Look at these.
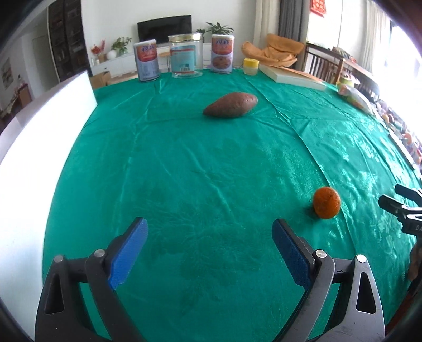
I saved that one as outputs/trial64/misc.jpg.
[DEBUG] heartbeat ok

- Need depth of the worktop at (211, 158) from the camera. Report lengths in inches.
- 7.3 inches
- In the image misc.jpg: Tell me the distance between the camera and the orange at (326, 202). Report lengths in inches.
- 4.7 inches
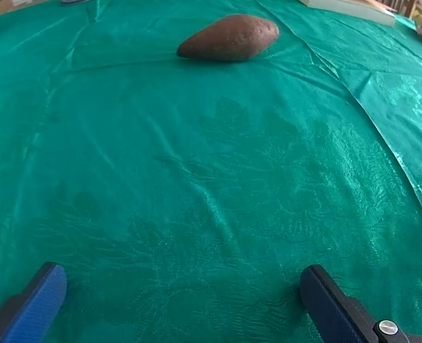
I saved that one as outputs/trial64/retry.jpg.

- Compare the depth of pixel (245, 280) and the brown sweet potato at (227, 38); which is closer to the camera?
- Pixel (245, 280)
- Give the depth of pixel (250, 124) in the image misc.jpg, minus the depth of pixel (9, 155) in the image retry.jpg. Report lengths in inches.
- 3.5 inches
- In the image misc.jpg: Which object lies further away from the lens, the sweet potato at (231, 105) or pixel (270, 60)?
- Pixel (270, 60)
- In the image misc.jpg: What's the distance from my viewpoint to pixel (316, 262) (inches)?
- 2.4 inches
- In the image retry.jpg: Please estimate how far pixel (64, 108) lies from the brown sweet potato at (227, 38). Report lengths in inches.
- 5.2 inches
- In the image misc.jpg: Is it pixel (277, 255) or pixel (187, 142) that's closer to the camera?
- Pixel (277, 255)
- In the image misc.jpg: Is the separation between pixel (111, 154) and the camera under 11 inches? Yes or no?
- Yes
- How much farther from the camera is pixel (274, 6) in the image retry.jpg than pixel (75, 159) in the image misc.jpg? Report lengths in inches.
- 6.4 inches
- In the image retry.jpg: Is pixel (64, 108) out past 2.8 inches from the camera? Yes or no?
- Yes
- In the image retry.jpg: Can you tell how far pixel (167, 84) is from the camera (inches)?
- 7.7 inches
